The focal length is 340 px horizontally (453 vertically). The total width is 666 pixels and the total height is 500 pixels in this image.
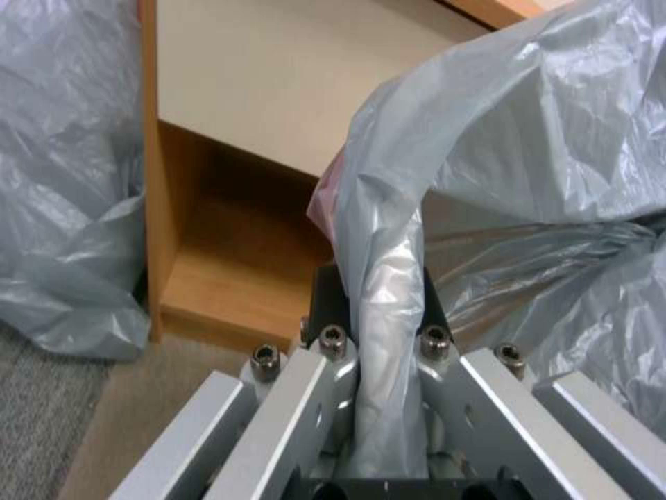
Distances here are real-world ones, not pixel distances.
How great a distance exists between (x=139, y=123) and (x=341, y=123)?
262 millimetres

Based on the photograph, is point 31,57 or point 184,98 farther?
point 31,57

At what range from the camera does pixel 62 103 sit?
0.360m

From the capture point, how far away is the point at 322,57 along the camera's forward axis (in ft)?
0.923

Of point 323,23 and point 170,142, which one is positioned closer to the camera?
point 323,23

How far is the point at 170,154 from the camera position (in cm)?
36.9

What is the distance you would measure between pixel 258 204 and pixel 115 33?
28.6cm

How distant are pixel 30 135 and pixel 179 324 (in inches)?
9.05

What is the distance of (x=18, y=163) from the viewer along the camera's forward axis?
35.0 centimetres

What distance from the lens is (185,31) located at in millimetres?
271

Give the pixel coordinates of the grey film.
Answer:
[389,326]

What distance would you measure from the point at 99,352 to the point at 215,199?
25.1 centimetres

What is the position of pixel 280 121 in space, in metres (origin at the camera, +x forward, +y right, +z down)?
(0.312, -0.050, -0.089)

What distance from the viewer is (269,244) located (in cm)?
57.1

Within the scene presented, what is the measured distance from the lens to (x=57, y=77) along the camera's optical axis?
362mm

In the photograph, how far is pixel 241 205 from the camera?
60.0 cm

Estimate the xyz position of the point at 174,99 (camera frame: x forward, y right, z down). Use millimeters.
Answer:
(301, -143, -100)

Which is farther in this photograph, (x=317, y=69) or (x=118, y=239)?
(x=118, y=239)
